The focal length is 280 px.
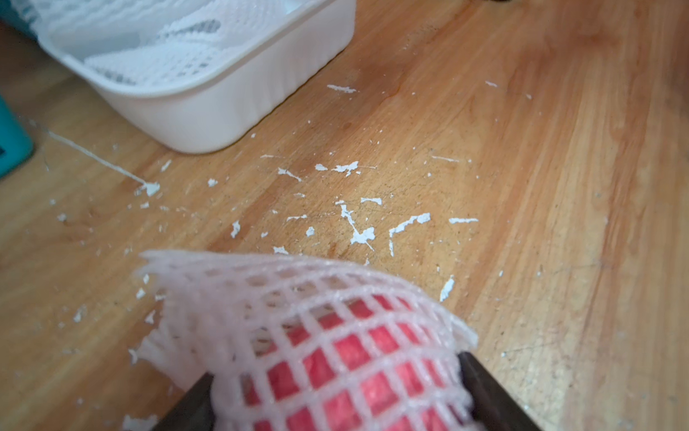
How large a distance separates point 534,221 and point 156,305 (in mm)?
239

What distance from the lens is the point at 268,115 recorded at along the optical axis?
0.795 ft

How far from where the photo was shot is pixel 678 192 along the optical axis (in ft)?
0.642

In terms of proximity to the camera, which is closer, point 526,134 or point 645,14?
point 526,134

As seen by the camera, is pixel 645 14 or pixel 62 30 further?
pixel 645 14

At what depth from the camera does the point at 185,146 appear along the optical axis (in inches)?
8.14

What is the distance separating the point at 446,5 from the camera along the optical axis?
33.7 cm

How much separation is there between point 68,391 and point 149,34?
232 millimetres

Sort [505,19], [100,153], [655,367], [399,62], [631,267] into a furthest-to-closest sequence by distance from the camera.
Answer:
1. [505,19]
2. [399,62]
3. [100,153]
4. [631,267]
5. [655,367]

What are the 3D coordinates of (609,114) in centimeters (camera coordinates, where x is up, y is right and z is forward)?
(8.2, 22.9, 23.6)

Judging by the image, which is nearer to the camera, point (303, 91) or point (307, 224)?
point (307, 224)

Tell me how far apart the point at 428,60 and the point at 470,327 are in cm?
24.0

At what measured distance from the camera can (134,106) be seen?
0.176 meters

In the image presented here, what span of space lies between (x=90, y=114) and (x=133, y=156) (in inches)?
2.93

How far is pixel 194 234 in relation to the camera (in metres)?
0.186

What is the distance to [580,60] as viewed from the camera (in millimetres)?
277

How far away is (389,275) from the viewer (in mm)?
168

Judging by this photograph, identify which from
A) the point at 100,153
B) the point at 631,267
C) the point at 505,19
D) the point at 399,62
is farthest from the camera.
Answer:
the point at 505,19

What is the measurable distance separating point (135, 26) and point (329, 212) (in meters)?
0.200

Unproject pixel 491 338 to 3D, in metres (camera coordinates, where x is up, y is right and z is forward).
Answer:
(-0.061, 0.079, 0.151)

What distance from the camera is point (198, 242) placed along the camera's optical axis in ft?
0.599

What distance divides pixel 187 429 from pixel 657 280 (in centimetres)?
24.3

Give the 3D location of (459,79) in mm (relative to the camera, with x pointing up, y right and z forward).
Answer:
(121, 110, 263)
